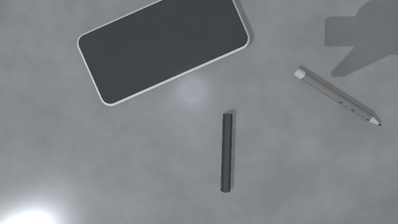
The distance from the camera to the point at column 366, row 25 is 27 centimetres.
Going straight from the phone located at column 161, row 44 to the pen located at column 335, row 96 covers 17 centimetres.
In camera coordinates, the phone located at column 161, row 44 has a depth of 26 centimetres.
